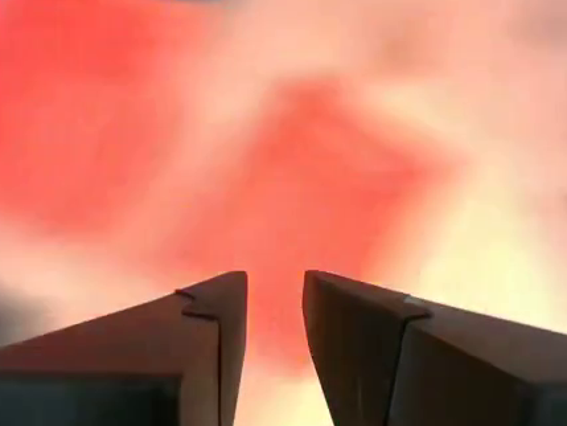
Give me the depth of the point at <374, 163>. 306 millimetres
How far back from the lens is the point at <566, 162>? 338 millimetres
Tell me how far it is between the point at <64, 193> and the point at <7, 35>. 124 millimetres
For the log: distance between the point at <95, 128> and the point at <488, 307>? 281 millimetres
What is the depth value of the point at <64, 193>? 254 millimetres
